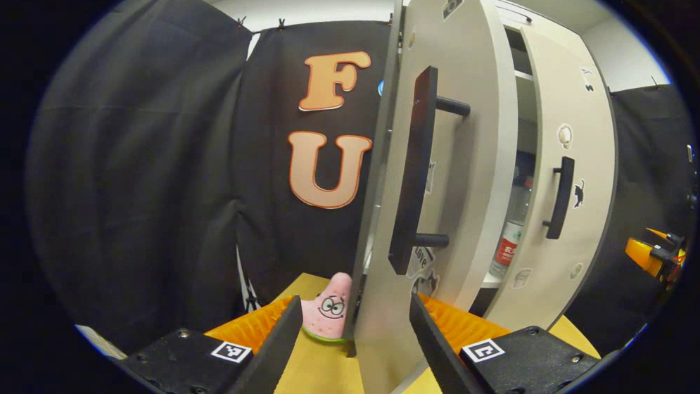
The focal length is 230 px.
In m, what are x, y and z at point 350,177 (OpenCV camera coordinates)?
(0.000, -0.079, 0.803)

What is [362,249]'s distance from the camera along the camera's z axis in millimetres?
366

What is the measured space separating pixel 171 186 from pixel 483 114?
0.805 meters

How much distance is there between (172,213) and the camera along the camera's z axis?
1.879 feet

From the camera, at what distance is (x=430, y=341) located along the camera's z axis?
0.084 m

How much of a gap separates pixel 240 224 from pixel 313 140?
49.3cm

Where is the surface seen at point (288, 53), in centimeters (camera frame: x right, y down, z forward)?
(-29.0, -74.2, 81.0)

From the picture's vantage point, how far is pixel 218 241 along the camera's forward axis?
29.89 inches

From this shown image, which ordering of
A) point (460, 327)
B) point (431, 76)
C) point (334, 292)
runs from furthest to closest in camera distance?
point (334, 292) → point (431, 76) → point (460, 327)

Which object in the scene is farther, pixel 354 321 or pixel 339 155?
pixel 339 155

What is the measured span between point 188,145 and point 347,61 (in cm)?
70.7

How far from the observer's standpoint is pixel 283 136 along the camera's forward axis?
0.843 meters

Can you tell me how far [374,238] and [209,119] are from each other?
0.770m

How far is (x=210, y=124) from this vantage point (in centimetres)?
69.0

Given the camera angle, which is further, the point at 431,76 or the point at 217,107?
the point at 217,107

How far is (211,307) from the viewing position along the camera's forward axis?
2.274 feet

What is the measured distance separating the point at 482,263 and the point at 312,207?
2.564 ft

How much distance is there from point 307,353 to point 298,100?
3.162 ft

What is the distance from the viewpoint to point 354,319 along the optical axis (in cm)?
40.2

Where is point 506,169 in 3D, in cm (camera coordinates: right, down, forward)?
(8.3, -1.6, 9.7)

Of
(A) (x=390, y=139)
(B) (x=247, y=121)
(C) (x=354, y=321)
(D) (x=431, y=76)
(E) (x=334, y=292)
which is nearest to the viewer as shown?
(D) (x=431, y=76)

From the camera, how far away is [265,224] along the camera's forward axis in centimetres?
88.4

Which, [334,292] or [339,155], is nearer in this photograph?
[334,292]
